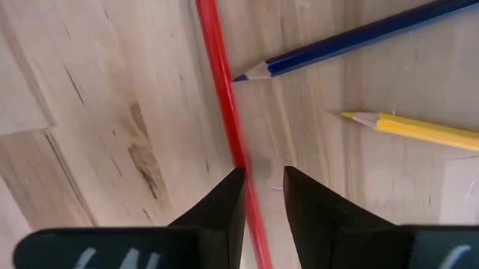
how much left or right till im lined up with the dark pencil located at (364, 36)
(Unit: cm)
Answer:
Right 3.6 cm.
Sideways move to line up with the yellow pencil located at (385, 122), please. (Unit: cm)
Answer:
Right 4.9 cm.
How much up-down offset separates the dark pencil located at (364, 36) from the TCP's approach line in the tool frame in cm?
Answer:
Up 5.9 cm.
